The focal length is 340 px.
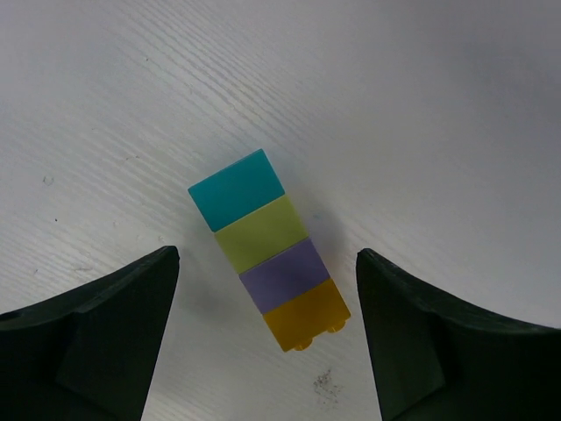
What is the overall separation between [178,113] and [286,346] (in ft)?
0.355

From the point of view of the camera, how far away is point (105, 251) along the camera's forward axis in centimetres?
15.6

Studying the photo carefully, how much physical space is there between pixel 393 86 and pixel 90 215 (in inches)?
5.83

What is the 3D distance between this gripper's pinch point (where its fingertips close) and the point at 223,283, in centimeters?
2.8

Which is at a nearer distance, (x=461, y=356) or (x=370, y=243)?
(x=461, y=356)

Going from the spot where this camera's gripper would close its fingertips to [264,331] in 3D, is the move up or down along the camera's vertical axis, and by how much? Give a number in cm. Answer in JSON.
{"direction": "down", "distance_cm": 3.9}

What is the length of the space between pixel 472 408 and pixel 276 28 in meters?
0.148

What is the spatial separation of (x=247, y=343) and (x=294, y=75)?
127 millimetres

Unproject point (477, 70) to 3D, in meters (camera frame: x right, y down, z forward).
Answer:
(0.092, -0.067, 0.156)

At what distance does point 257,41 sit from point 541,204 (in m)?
0.158

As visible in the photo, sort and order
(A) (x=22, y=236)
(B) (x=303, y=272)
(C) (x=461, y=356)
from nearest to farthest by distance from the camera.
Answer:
(C) (x=461, y=356)
(B) (x=303, y=272)
(A) (x=22, y=236)

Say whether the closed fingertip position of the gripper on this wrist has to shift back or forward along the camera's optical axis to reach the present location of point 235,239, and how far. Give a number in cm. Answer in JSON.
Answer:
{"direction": "back", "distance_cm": 2.2}

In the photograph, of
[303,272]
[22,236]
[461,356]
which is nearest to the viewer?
[461,356]

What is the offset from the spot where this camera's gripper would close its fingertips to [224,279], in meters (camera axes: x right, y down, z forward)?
(-0.019, 0.013, 0.012)

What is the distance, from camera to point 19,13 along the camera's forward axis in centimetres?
13.8

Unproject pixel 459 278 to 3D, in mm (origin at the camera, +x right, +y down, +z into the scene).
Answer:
(92, 32, 171)

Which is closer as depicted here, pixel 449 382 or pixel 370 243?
pixel 449 382

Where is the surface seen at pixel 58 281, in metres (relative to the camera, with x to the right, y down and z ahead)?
(-0.101, 0.030, 0.156)

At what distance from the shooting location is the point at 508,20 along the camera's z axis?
154 millimetres

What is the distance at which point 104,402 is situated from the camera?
0.296 ft

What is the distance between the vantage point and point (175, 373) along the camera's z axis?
0.167m

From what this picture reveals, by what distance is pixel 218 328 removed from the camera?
0.165m

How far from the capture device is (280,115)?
15.2 centimetres

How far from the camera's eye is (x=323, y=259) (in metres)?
0.164

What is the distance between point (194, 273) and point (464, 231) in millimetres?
132

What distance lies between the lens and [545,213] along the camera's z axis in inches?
6.67

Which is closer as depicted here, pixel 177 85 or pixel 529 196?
pixel 177 85
